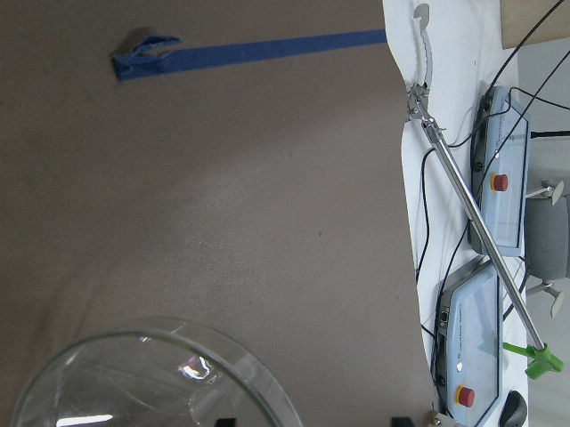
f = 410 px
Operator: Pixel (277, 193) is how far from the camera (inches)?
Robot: Estimated at 9.8 inches.
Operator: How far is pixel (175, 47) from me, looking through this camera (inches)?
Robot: About 7.6 inches from the camera.
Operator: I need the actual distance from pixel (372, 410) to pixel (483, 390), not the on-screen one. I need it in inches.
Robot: That's roughly 20.4 inches.
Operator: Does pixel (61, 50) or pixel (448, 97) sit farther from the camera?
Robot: Pixel (448, 97).
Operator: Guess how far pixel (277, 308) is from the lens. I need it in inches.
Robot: About 10.1 inches.
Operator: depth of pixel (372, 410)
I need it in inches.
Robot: 13.6 inches, roughly.
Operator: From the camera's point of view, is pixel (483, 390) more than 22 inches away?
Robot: Yes.
